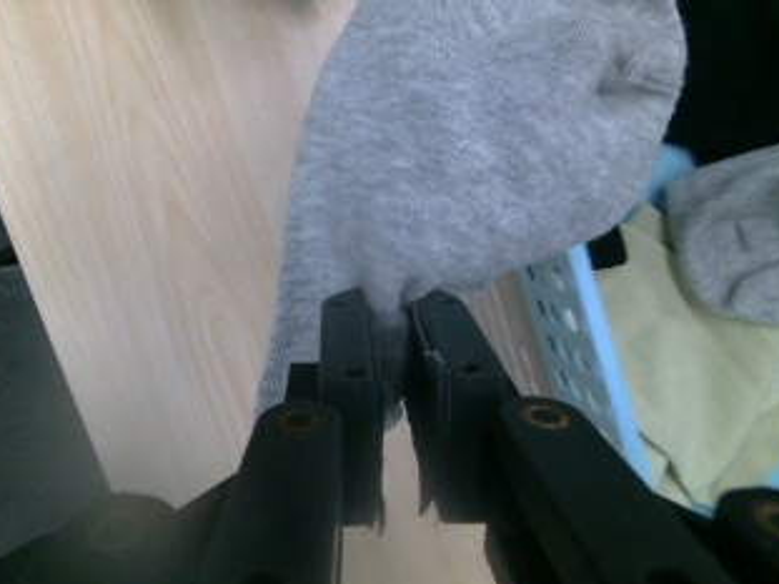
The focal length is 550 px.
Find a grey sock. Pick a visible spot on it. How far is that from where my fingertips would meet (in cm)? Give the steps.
Where the fingertips would meet: at (382, 332), depth ~ 11.2 cm
Grey sock: at (489, 114), depth ~ 10.9 cm
Ahead = object depth - fingertip depth = 10.9 - 11.2 = -0.3 cm
Right of the fingertips ~ 2.1 cm
Down from the fingertips ~ -4.4 cm
Straight-line distance = sqrt(ahead**2 + right**2 + down**2) = sqrt((-0.3)**2 + 2.1**2 + (-4.4)**2) = 4.9 cm
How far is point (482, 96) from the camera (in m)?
0.11
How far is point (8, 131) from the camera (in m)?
0.23
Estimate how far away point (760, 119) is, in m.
0.22
